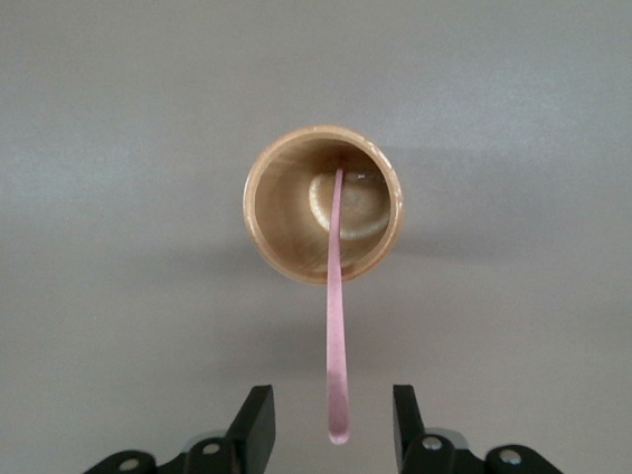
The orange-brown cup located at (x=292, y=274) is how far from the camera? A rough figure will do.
23 centimetres.

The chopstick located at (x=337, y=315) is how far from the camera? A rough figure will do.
20 centimetres.

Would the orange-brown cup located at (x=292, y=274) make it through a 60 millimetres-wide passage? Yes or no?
No.

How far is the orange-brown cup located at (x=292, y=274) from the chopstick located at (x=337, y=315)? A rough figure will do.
5 centimetres.

